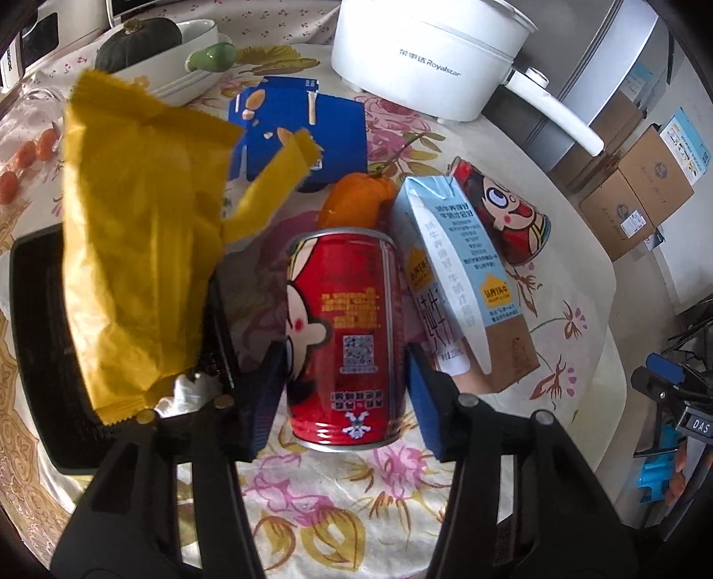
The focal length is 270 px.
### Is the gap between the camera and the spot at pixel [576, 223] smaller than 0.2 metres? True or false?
False

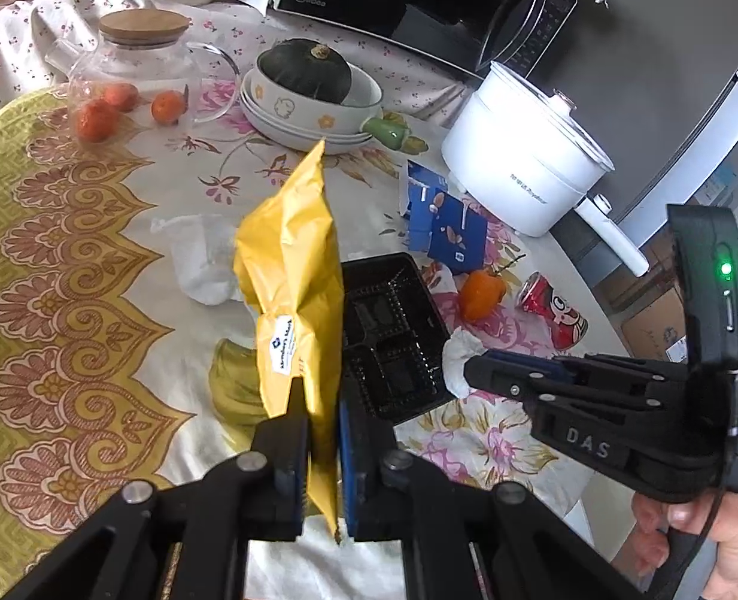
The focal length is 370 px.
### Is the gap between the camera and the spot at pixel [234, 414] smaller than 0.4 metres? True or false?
True

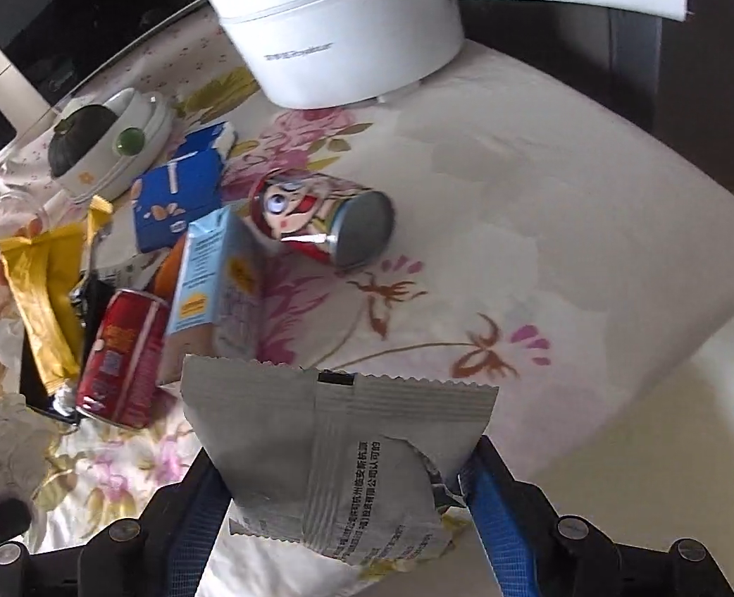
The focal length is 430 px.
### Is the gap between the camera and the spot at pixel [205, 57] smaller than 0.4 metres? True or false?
False

